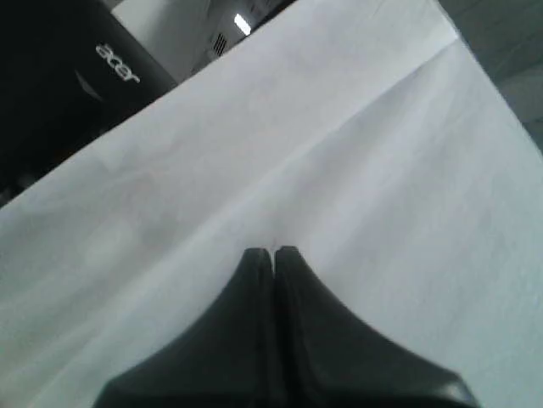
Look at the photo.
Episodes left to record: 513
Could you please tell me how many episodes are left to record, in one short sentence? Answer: There are 513 episodes left to record.
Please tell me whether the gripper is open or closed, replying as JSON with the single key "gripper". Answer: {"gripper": "closed"}
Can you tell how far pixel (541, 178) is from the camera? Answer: 91.6 centimetres.
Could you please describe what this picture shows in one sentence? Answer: A dark gripper points toward a large white, cloth-like sheet, with a black acer-branded object at the upper left.
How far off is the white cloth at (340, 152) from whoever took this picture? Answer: 78.2 centimetres.
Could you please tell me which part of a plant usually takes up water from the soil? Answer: The roots
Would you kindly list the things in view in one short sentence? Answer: I can see a white cloth-like sheet, a black object with an acer logo, and the dark tips of a gripper.
